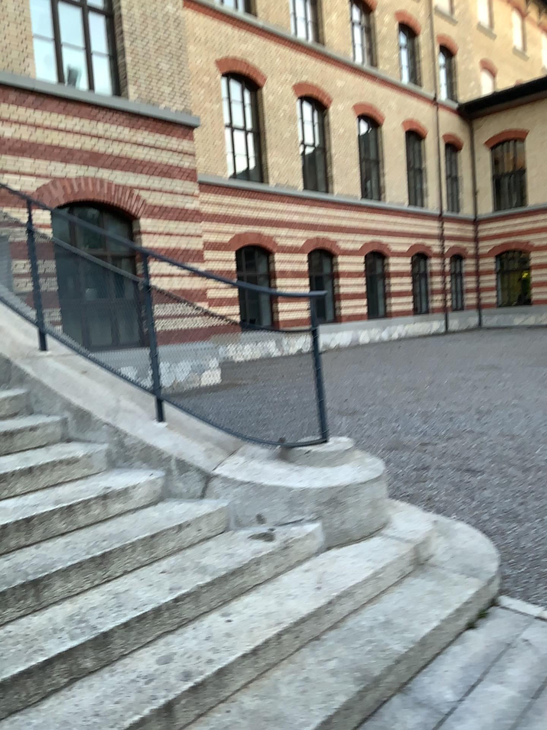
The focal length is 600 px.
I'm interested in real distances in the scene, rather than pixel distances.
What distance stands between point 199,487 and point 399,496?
200 cm

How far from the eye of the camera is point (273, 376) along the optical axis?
339 cm

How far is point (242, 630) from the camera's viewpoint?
7.59ft

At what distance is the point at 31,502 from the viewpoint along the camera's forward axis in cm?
273

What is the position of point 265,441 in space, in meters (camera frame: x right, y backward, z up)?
(-0.04, -3.44, -0.48)

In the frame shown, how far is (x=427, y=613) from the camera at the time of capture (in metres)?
2.62

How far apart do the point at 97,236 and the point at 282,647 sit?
2.53m

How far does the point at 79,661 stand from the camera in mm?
2074

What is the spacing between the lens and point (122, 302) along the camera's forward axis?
362 cm

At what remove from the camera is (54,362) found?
372 centimetres

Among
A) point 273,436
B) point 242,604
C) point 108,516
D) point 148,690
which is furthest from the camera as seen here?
point 273,436

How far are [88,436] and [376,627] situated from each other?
179cm

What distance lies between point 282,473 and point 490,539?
5.23 ft

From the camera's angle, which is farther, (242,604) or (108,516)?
(108,516)

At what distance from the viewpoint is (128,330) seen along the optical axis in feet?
11.8

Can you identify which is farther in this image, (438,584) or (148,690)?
(438,584)

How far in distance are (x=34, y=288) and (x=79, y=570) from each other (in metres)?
2.33

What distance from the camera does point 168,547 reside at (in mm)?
2730

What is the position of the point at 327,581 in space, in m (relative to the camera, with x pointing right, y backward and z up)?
(0.25, -2.68, -1.00)

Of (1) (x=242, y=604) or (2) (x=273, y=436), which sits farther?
(2) (x=273, y=436)

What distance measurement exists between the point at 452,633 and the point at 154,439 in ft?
5.65

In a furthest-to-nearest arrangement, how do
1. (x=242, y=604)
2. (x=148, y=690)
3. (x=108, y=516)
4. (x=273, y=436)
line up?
(x=273, y=436) > (x=108, y=516) > (x=242, y=604) > (x=148, y=690)

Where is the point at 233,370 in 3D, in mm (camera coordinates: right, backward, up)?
(-217, -3393, -77)
